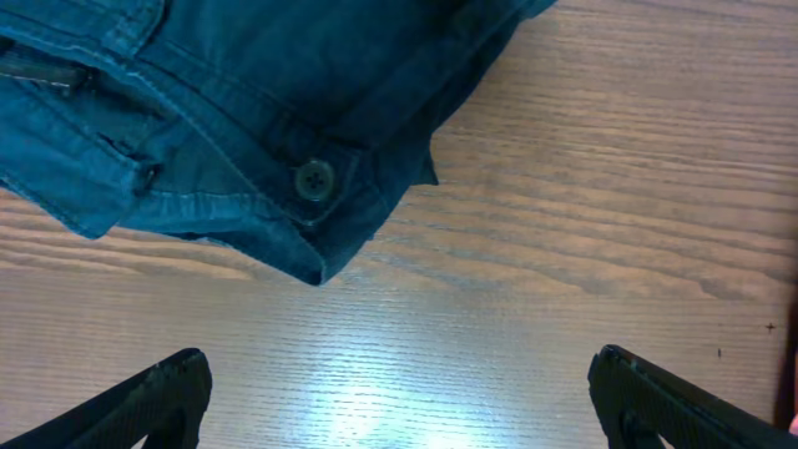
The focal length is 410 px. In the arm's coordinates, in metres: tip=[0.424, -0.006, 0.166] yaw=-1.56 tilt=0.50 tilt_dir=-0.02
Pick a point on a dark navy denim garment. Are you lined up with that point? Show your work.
Dark navy denim garment: at (220, 120)
Where the gripper would land: (396, 286)
Offset right in the picture ≈ -0.067 m
Offset up in the picture ≈ 0.076 m
Picture right, in the arm's axes = (cos(yaw), sin(yaw)) = (cos(-1.56), sin(-1.56)) = (0.011, -1.000)
Picture up, in the arm's axes = (-sin(yaw), cos(yaw)) = (1.000, 0.011)
Move = offset right × picture right + offset up × picture up = -0.067 × (0.011, -1.000) + 0.076 × (1.000, 0.011) = (0.075, 0.068) m
Target = tip + move = (0.424, -0.006) + (0.075, 0.068) = (0.499, 0.062) m
Distance to move = √(0.075² + 0.068²) = 0.101 m
Lined up (within 0.02 m)? 0.101 ≥ 0.02, so no
